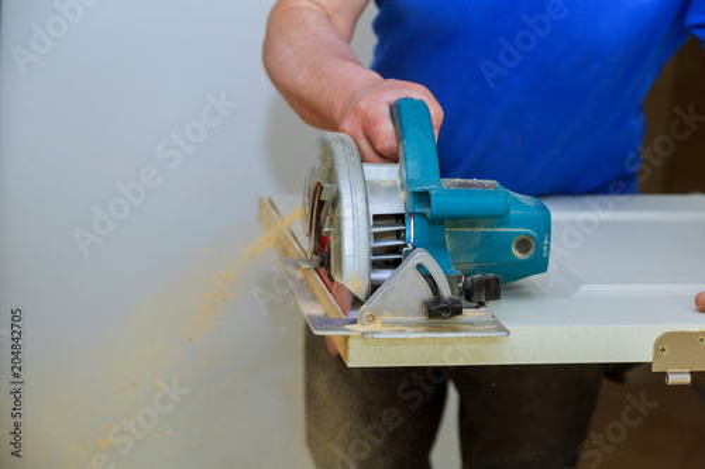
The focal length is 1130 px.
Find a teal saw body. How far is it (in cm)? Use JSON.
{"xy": [466, 210], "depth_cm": 112.8}
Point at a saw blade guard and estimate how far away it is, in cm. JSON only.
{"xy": [339, 211], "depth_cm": 111.1}
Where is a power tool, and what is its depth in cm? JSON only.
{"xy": [415, 237], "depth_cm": 113.1}
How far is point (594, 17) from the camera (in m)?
1.532
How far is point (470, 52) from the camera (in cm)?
158.7
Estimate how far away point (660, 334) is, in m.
1.139
